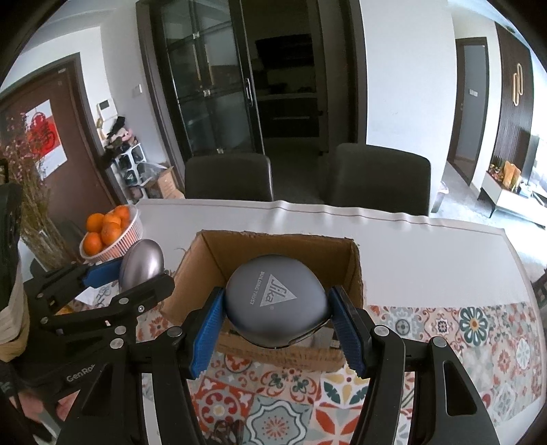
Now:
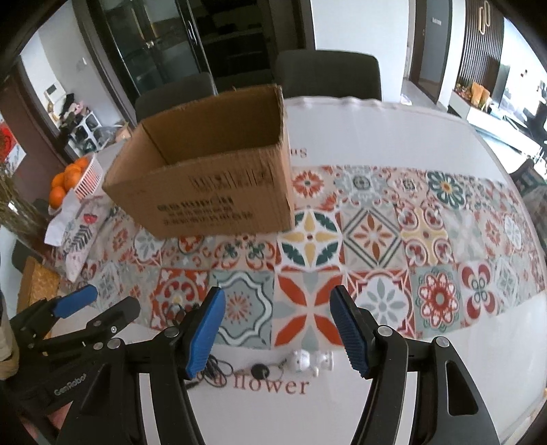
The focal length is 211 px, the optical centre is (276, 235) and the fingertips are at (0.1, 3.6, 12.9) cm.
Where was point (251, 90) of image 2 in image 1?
[326, 237]
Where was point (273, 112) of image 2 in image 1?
[343, 259]
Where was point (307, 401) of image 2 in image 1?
out of view
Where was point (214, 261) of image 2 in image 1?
[259, 386]
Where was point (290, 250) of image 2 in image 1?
[330, 389]
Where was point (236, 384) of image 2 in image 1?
out of view
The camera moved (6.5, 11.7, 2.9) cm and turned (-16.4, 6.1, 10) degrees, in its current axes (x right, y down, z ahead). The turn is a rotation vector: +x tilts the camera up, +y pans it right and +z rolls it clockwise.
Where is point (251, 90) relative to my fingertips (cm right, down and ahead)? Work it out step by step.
Same point in image 1: (326, 237)
Lens distortion: too large to triangulate
Depth ≈ 23.7 cm
Right of the camera ≈ -3.4 cm
Down from the camera ≈ -19.8 cm
Offset = (right, down, depth) - fingertips = (-3.4, -19.8, 23.7) - (0.1, 3.6, 12.9) = (-3.5, -23.4, 10.8) cm
If I closed now, would that point be between the fingertips? no
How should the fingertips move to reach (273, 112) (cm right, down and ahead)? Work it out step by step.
Same point in image 1: (343, 259)
Lens distortion: too large to triangulate
Depth ≈ 26.9 cm
Right of the camera ≈ -0.5 cm
Down from the camera ≈ -17.9 cm
Offset = (right, down, depth) - fingertips = (-0.5, -17.9, 26.9) - (0.1, 3.6, 12.9) = (-0.6, -21.5, 14.0) cm
If I closed now, would that point be between the fingertips? no
